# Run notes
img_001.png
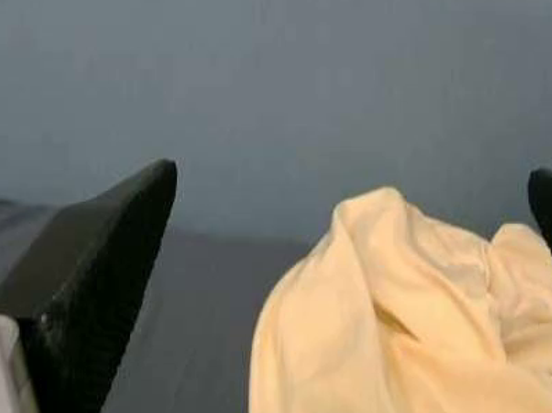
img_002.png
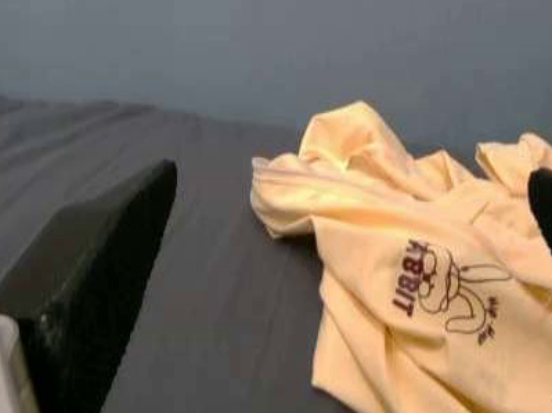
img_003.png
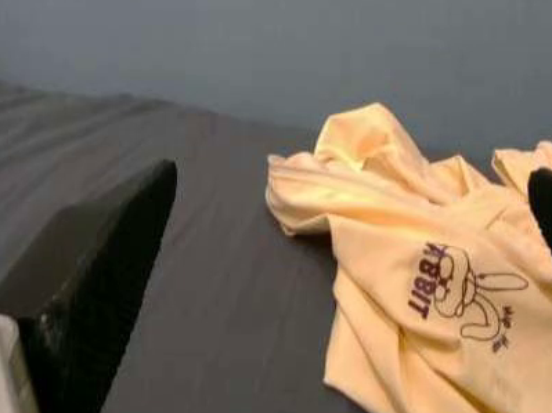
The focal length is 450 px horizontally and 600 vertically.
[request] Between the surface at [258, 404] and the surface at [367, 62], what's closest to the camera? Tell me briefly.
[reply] It looks like the surface at [258, 404] is nearer.
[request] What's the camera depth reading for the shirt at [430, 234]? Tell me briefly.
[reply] 36.2 centimeters from the camera.
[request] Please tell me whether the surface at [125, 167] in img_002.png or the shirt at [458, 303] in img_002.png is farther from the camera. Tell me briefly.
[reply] It would be the surface at [125, 167] in img_002.png.
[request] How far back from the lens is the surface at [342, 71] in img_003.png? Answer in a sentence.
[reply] The camera is 75.2 centimeters from the surface at [342, 71] in img_003.png.
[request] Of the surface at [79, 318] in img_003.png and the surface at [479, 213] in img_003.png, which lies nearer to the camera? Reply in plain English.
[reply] The surface at [79, 318] in img_003.png, by the look of it.
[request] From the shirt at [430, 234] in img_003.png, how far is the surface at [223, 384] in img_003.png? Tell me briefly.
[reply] My estimate is 18.8 centimeters.
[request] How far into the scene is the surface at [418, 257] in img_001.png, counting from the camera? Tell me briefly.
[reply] That's 52.1 centimeters.
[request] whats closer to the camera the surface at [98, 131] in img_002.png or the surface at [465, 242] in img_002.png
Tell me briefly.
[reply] That would be the surface at [465, 242] in img_002.png.
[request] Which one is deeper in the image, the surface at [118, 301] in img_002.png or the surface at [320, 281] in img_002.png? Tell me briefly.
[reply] the surface at [320, 281] in img_002.png
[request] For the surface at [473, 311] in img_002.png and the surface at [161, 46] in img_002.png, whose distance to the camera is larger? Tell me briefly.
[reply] The surface at [161, 46] in img_002.png is the farther one.
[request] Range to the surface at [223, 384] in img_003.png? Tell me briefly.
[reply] Roughly 35.5 centimeters from the viewpoint.
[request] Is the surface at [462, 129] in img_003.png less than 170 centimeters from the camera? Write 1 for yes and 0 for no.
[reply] 1
